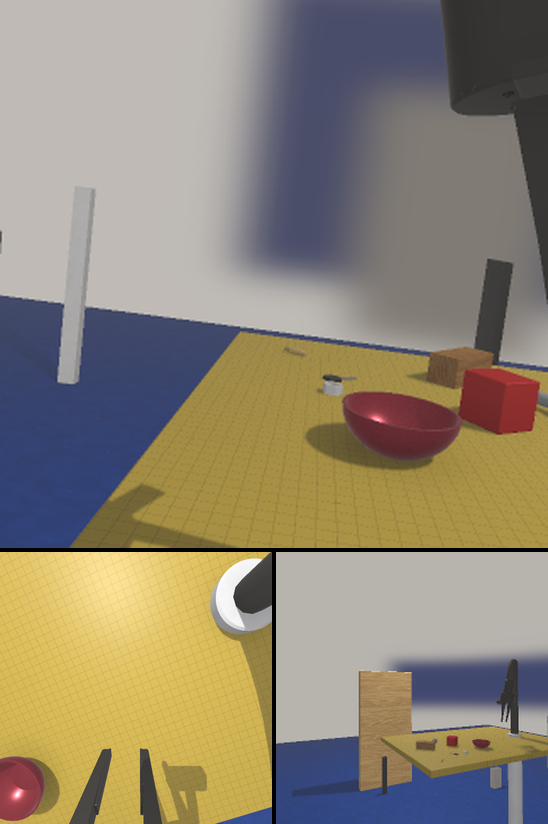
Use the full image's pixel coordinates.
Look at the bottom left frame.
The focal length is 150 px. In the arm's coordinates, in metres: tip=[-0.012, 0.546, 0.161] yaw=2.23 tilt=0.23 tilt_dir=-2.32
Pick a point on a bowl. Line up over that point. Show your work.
Bowl: pixel (11, 788)
Where the gripper would land: (135, 710)
Gap right in the image ≈ -0.211 m
Gap up in the image ≈ -0.133 m
Image right, in the arm's axes = (cos(yaw), sin(yaw)) = (cos(2.23), sin(2.23)) = (-0.612, 0.790)
Image up, in the arm's axes = (-sin(yaw), cos(yaw)) = (-0.790, -0.612)
Move = gap right · image right + gap up · image up = -0.211 · (-0.612, 0.790) + (-0.133) · (-0.790, -0.612) = (0.234, -0.085) m
Goal = tip + move = (-0.012, 0.546) + (0.234, -0.085) = (0.222, 0.461) m
Length of the move = √(0.234² + (-0.085)²) = 0.249 m
Lined up before the move (within 0.02 m)? 0.249 ≥ 0.02, so no
